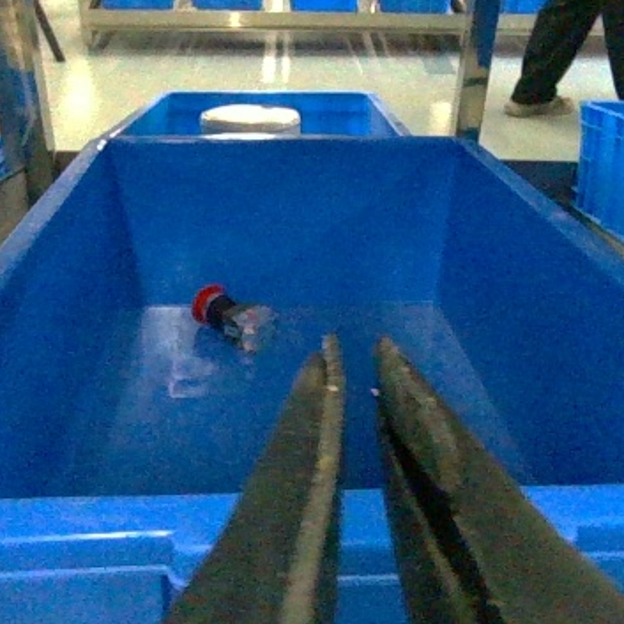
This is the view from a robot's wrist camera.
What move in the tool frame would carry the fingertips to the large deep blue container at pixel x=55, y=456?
left by 15 cm, down by 29 cm, forward by 23 cm
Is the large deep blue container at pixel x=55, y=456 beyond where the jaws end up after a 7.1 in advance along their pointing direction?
yes
